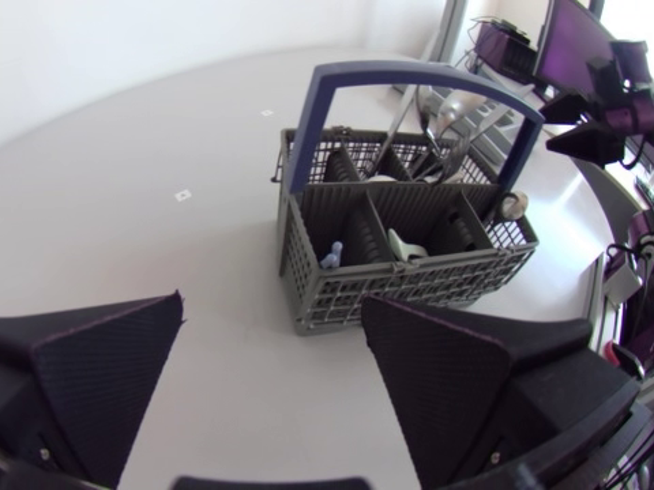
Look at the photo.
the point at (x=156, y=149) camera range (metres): 0.388
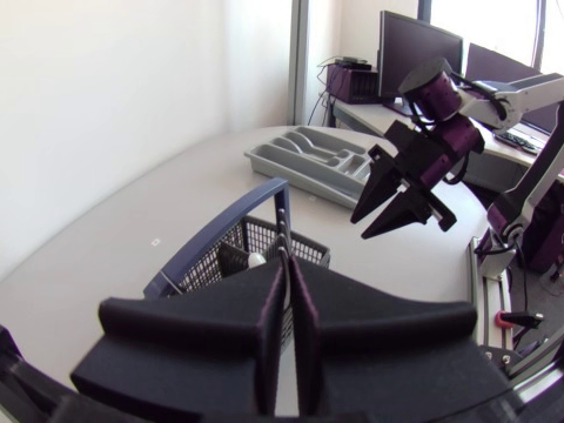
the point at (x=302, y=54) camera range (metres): 0.886
